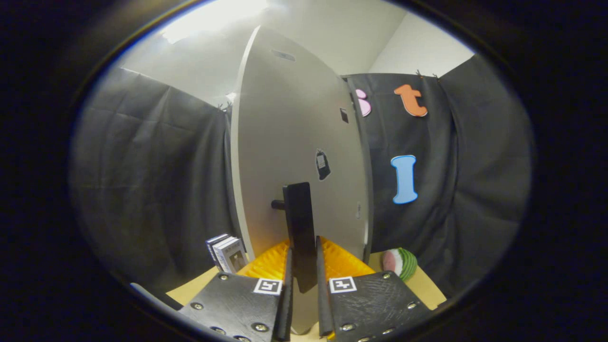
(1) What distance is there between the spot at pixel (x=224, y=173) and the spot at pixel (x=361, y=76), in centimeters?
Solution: Approx. 128.7 cm.
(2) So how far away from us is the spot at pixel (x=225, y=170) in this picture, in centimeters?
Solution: Approx. 105.6 cm.
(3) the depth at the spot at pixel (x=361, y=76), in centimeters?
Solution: Approx. 83.6 cm.
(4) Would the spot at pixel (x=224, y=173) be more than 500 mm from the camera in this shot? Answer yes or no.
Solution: Yes.
